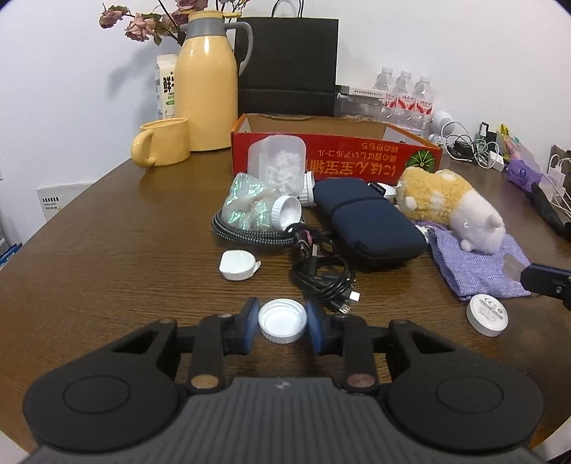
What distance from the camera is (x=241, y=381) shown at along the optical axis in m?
0.062

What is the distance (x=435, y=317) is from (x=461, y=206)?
13.5 centimetres

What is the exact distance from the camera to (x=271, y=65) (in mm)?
555

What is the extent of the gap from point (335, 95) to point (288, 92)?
0.390ft

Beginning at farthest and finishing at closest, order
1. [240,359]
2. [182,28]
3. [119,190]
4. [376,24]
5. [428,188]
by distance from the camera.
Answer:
[376,24] > [182,28] > [119,190] > [428,188] > [240,359]

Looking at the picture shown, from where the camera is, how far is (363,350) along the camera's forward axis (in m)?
0.079

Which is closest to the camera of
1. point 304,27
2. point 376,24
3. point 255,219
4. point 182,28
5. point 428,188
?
point 255,219

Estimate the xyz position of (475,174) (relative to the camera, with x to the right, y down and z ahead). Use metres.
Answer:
(0.490, -0.164, 0.538)

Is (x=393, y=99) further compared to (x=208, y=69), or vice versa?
(x=393, y=99)

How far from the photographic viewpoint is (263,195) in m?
0.220

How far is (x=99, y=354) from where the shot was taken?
0.062m

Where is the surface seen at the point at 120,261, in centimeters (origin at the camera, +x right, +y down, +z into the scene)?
(-15.2, 2.2, 21.4)

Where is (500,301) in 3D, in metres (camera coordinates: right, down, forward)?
(0.194, 0.056, 0.176)

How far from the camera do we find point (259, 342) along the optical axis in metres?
0.155

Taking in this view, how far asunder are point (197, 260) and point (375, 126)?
20.20 inches

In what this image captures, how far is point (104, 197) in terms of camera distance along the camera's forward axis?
334 millimetres

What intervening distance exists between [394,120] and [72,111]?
1.102 m

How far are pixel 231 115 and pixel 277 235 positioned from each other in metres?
0.410

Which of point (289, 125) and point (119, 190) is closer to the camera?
point (119, 190)

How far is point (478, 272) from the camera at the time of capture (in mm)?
199

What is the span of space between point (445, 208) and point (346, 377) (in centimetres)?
24.9

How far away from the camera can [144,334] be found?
84mm

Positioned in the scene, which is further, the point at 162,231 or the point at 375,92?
the point at 375,92
